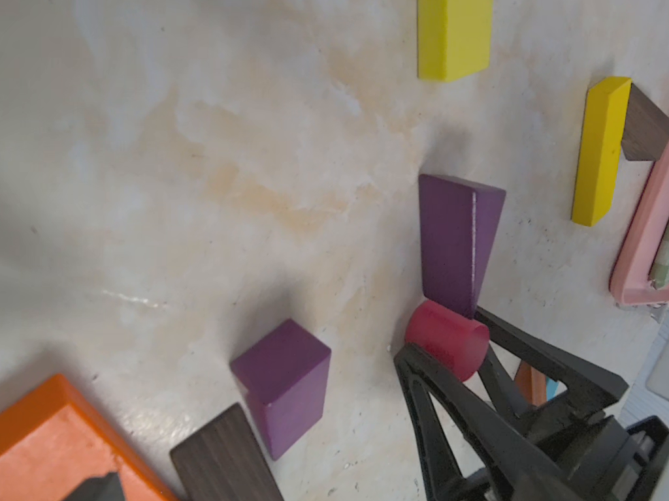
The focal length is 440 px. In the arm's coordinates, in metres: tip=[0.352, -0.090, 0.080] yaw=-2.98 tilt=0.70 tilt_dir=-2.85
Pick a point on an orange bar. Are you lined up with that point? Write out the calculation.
Orange bar: at (49, 443)
Where the gripper would land, going straight down: (173, 343)
Gap right in the image ≈ -0.040 m
Gap up in the image ≈ -0.006 m
Image right, in the arm's axes = (cos(yaw), sin(yaw)) = (cos(-2.98), sin(-2.98)) = (-0.987, -0.161)
Image up, in the arm's axes = (-sin(yaw), cos(yaw)) = (0.161, -0.987)
Move = gap right × image right + gap up × image up = -0.040 × (-0.987, -0.161) + (-0.006) × (0.161, -0.987) = (0.039, 0.012) m
Goal = tip + move = (0.352, -0.090) + (0.039, 0.012) = (0.391, -0.078) m
Distance to move = √(0.039² + 0.012²) = 0.041 m
Lined up (within 0.02 m)? 0.041 ≥ 0.02, so no
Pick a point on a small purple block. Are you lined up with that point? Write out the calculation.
Small purple block: at (458, 207)
Where the gripper would land, going straight down: (173, 343)
Gap right in the image ≈ 0.119 m
Gap up in the image ≈ 0.025 m
Image right, in the arm's axes = (cos(yaw), sin(yaw)) = (cos(-2.98), sin(-2.98)) = (-0.987, -0.161)
Image up, in the arm's axes = (-sin(yaw), cos(yaw)) = (0.161, -0.987)
Move = gap right × image right + gap up × image up = 0.119 × (-0.987, -0.161) + 0.025 × (0.161, -0.987) = (-0.113, -0.044) m
Goal = tip + move = (0.352, -0.090) + (-0.113, -0.044) = (0.239, -0.134) m
Distance to move = √((-0.113)² + (-0.044)²) = 0.121 m
Lined up (within 0.02 m)? 0.121 ≥ 0.02, so no
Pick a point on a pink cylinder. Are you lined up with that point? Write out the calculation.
Pink cylinder: at (441, 331)
Where the gripper would land, going straight down: (173, 343)
Gap right in the image ≈ 0.123 m
Gap up in the image ≈ -0.036 m (measured parallel to the ground, though from here the point appears above the landing spot)
Image right, in the arm's axes = (cos(yaw), sin(yaw)) = (cos(-2.98), sin(-2.98)) = (-0.987, -0.161)
Image up, in the arm's axes = (-sin(yaw), cos(yaw)) = (0.161, -0.987)
Move = gap right × image right + gap up × image up = 0.123 × (-0.987, -0.161) + (-0.036) × (0.161, -0.987) = (-0.127, 0.016) m
Goal = tip + move = (0.352, -0.090) + (-0.127, 0.016) = (0.225, -0.074) m
Distance to move = √((-0.127)² + 0.016²) = 0.128 m
Lined up (within 0.02 m)? 0.128 ≥ 0.02, so no
